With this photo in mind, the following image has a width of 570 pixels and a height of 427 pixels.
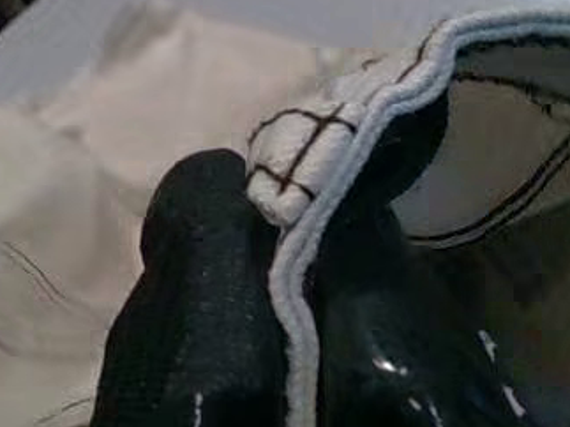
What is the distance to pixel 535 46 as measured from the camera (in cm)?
7.2

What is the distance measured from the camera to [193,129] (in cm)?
34.5

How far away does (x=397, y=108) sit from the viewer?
65 mm

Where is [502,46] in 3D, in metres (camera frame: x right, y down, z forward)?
(0.021, -0.016, 0.072)

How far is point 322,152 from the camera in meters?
0.065

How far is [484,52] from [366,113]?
0.016 m

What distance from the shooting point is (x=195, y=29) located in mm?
405

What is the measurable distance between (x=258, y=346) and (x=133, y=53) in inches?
14.96

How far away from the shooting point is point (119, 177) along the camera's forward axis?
13.48 inches

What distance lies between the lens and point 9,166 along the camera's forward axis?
0.302 metres

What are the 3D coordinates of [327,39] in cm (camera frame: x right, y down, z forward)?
(2.1, -8.8, 36.3)

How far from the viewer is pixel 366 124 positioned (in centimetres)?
6.5

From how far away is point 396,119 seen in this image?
0.214 ft

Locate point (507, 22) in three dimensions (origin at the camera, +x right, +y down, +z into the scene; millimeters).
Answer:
(21, -18, 70)
